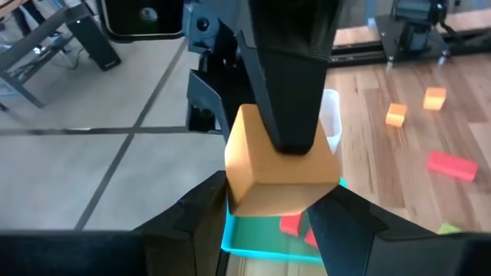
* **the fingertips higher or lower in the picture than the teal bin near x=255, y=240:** higher
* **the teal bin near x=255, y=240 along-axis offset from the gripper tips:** 23.4 centimetres
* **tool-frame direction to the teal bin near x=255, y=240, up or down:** down
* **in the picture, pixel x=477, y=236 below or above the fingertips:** below
